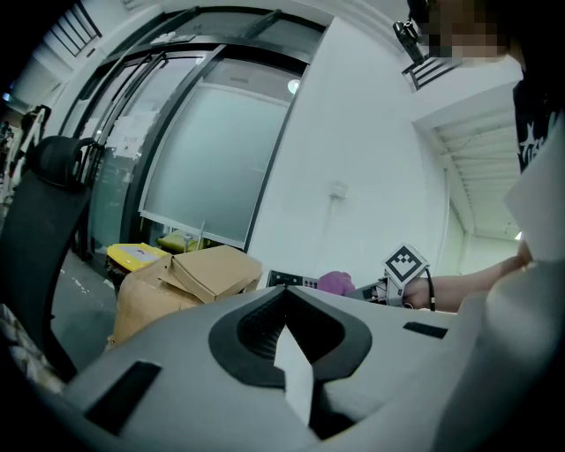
<question>If I'm looking through this camera, how far away is the cloth at (x=335, y=282), in inches?</question>
<answer>12.2 inches.</answer>
<question>Give the depth of pixel (x=365, y=161) relative to the camera. Use inches.</question>
<answer>28.8 inches.</answer>
<question>Find the distance between pixel (x=348, y=226) and the camera. Use inches.</question>
<answer>28.7 inches.</answer>
<question>Report the point-to-point distance between the cloth at (x=335, y=282) and pixel (x=368, y=163). Use inches.</question>
<answer>32.1 inches.</answer>
